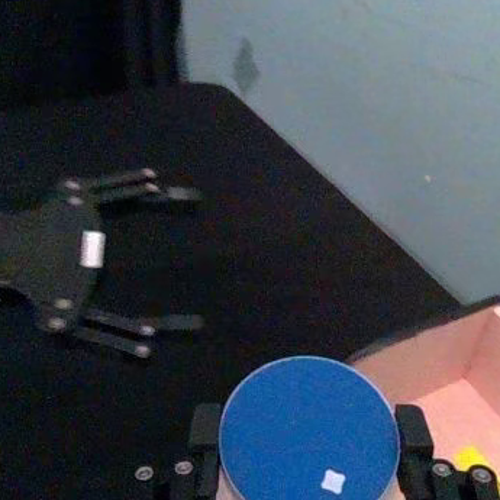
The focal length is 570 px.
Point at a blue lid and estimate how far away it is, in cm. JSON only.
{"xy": [309, 434], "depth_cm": 15.0}
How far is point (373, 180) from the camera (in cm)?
54.7
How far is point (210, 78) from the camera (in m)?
0.830
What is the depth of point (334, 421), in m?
0.152
